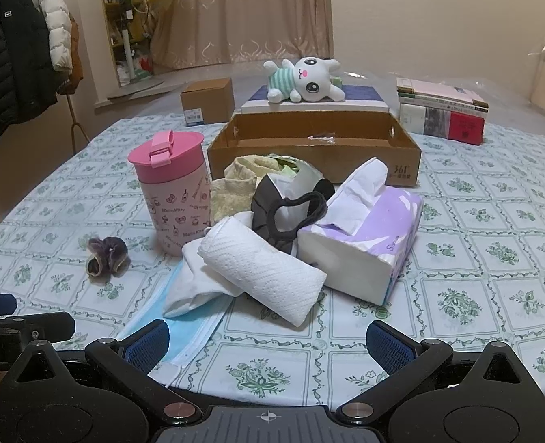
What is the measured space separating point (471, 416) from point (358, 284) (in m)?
0.239

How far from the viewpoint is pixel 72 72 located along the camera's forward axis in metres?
1.062

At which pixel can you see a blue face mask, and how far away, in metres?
(184, 335), 0.271 metres

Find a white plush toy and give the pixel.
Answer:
(304, 78)

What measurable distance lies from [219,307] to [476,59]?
1757 mm

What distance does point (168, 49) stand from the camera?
2080 mm

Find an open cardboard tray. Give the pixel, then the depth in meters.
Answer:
(313, 148), 0.442 meters

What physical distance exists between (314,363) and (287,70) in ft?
2.174

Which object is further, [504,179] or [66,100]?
[66,100]

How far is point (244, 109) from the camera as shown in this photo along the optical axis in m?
0.716

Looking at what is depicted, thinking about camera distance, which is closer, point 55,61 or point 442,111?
point 442,111

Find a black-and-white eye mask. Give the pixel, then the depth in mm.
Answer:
(289, 208), 330 mm

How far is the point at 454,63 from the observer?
1236 mm

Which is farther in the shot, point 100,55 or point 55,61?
point 100,55

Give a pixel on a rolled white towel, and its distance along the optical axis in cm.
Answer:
(264, 273), 27.0 cm

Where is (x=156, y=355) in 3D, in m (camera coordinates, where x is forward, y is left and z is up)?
(0.104, 0.046, -0.052)

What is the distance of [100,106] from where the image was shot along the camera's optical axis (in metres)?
1.642

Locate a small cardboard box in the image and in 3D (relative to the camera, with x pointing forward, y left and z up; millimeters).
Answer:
(207, 99), at (762, 172, 333)

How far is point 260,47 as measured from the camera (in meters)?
2.035

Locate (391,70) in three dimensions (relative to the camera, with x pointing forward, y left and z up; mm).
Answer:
(1351, -611, 792)

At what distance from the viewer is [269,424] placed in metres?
0.050

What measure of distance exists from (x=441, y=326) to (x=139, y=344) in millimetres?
272

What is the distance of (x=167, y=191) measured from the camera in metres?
0.324
